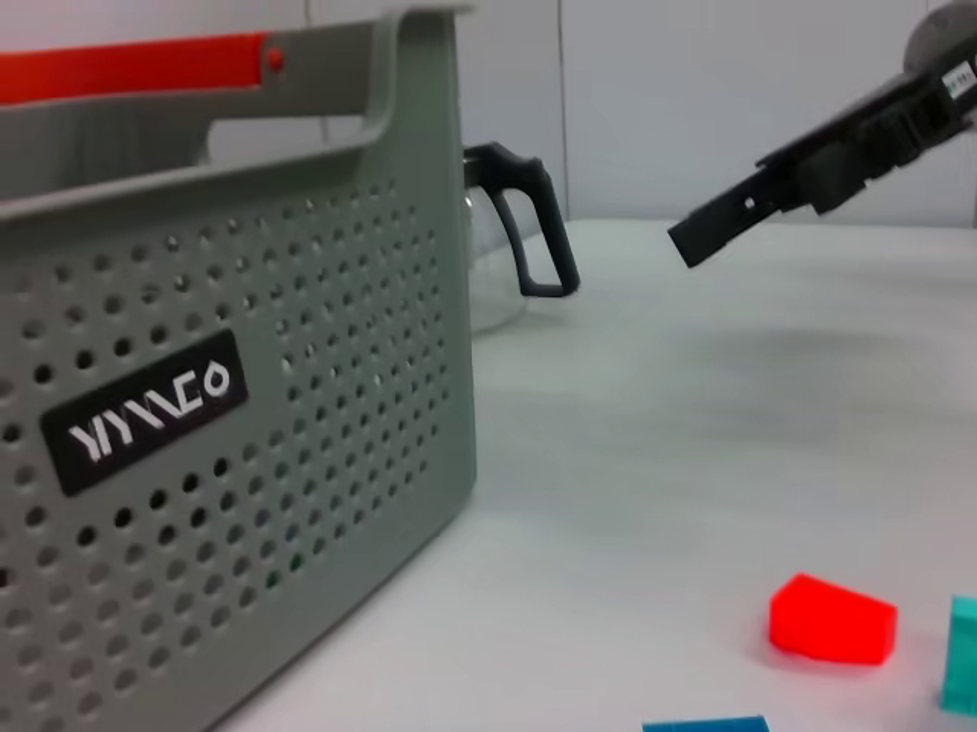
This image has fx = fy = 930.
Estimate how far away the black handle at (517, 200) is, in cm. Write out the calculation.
Real size: about 11.1 cm
Endpoints: (488, 144), (567, 295)
Size in the image = sqrt((567 - 488)^2 + (295 - 144)^2) = 170 px
Distance from the camera = focal length * real size / size in the image = 930 * 11.1 / 170 = 60.7 cm
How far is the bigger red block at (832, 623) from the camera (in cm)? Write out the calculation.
Real size: about 2.2 cm
Endpoints: (824, 659), (841, 588)
Size in the image = sqrt((841 - 824)^2 + (659 - 588)^2) = 73 px
Distance from the camera = focal length * real size / size in the image = 930 * 2.2 / 73 = 28.0 cm
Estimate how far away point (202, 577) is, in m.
0.25
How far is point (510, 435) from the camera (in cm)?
46.2
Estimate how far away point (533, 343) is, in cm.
59.8
